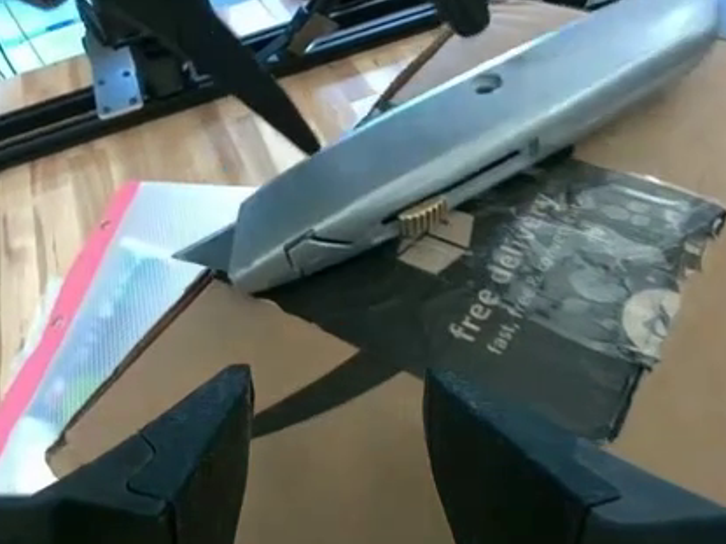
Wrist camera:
Q1. A robot must reject the incorrect claim about distance to the camera. Which does it reject: the pouch at [102, 317] is nearer or the silver utility knife at [476, 125] is nearer?
A1. The pouch is nearer

Q2. Putting the pouch at [102, 317] and the silver utility knife at [476, 125] in a lunchbox without changing their sideways order in the image, on which side does the silver utility knife at [476, 125] end up: right or left?
A2. Right

Q3. A list of the two items meant to run from left to right was accidentally written right to left. Which item heads that mistaken list, the silver utility knife at [476, 125] or the pouch at [102, 317]?
A3. The silver utility knife

Q4. A robot reported the pouch at [102, 317] as the less distant object compared with the silver utility knife at [476, 125]. Was that report accurate?
A4. No

